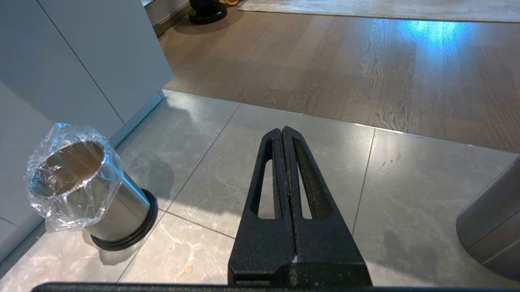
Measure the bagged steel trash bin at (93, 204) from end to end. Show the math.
Physical size ≈ 39.2 cm
Edge pixels: (41, 142), (128, 246)
Size in the image = √((128 - 41)² + (246 - 142)²) = 136 px
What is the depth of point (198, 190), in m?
0.946
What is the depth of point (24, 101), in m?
0.759
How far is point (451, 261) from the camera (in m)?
0.705
